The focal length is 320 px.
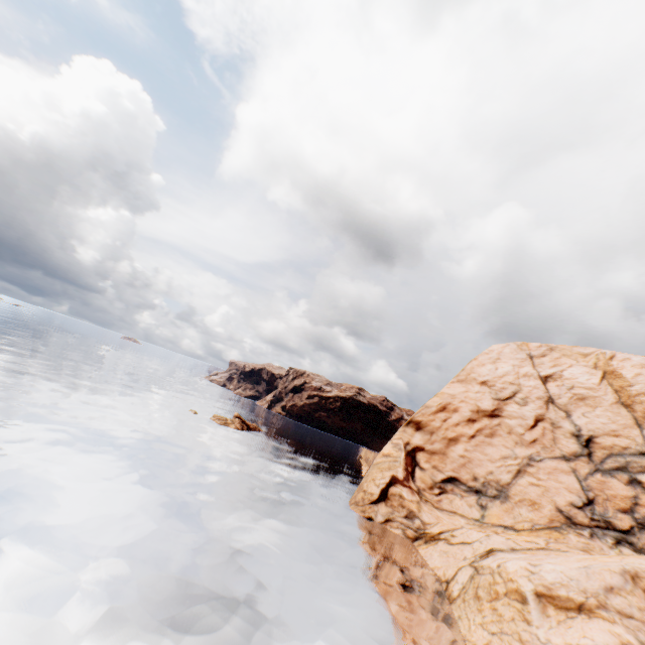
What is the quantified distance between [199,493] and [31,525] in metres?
11.2

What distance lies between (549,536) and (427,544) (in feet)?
37.0

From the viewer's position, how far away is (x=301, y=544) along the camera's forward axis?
22516mm

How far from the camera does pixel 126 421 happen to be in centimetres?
3744

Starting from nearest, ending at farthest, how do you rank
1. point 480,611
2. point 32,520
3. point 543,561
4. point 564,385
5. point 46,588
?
point 46,588 → point 32,520 → point 480,611 → point 543,561 → point 564,385

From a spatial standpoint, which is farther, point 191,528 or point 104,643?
point 191,528

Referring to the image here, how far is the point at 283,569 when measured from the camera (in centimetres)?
1877

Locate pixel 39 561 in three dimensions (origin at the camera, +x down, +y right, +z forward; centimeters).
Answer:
(999, -1180, 1346)

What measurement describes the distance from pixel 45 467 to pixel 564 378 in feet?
176

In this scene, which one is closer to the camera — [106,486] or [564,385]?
[106,486]

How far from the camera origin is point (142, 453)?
96.7 feet

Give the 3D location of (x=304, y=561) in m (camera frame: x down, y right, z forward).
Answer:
(15.16, -1.12, 20.42)

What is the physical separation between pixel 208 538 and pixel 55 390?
34285 mm

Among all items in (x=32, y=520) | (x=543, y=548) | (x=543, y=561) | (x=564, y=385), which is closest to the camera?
(x=32, y=520)

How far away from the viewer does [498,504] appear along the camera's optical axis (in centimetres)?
3488

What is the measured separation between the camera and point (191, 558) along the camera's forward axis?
1698 cm

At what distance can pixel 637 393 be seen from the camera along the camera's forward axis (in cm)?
3456

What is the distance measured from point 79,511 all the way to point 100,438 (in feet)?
44.2

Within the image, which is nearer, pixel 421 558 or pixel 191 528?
pixel 191 528

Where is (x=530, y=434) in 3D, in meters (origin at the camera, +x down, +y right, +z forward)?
(13.52, 25.05, 38.81)

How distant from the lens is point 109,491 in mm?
20875

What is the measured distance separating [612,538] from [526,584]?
18747 mm

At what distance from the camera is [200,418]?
53281mm
